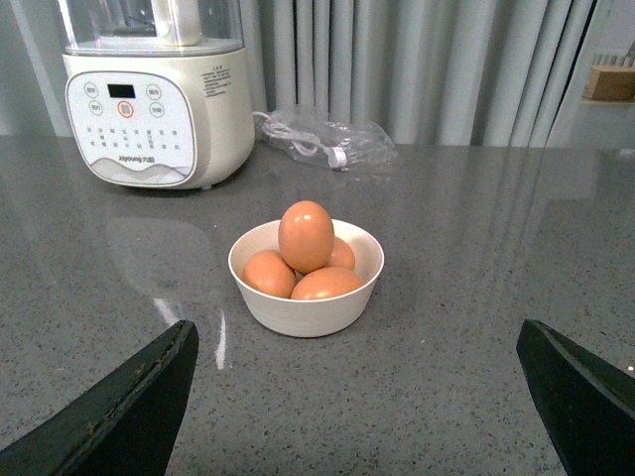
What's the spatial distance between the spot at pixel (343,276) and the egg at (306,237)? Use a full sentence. Taking depth into account, the spot at pixel (343,276) and the egg at (306,237) are 3.9 centimeters apart.
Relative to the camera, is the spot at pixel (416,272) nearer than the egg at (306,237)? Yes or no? no
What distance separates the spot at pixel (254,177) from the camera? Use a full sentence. From the viewpoint of this photo, the spot at pixel (254,177) is 57.4 centimeters away.
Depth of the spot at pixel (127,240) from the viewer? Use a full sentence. Measured from the camera, the spot at pixel (127,240) is 41.4 centimeters away.
